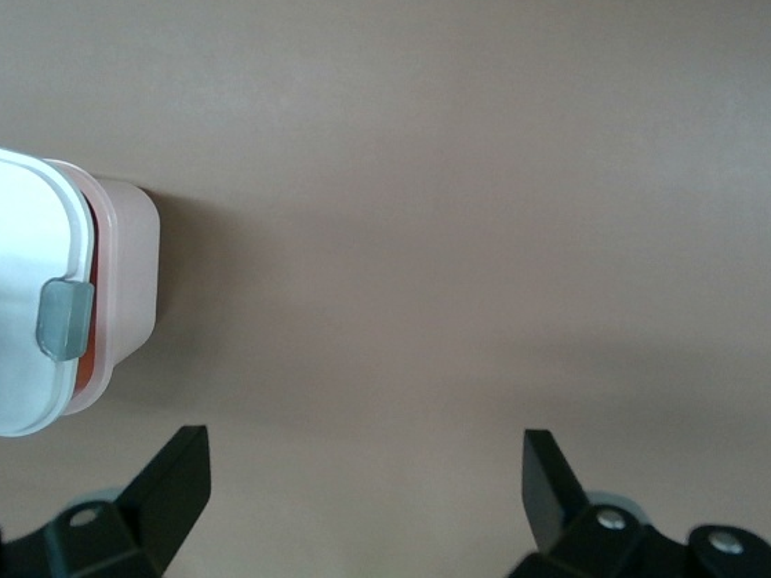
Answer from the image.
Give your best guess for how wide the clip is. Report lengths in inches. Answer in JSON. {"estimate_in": 1.8}
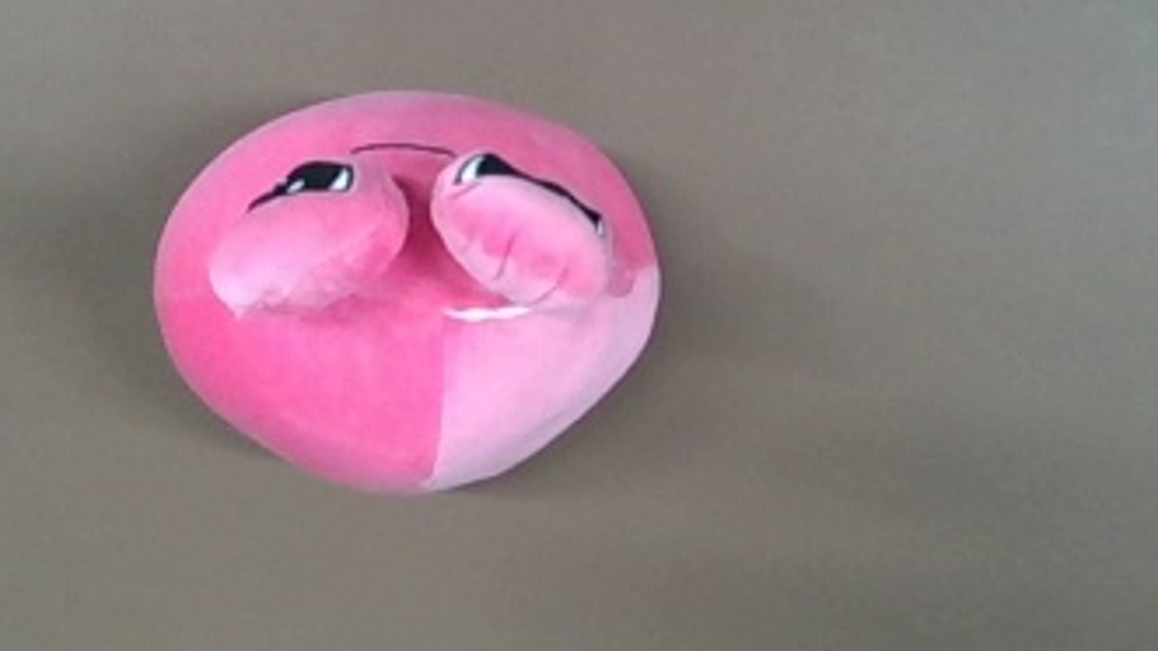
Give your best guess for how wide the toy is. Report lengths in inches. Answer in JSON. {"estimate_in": 7.2}
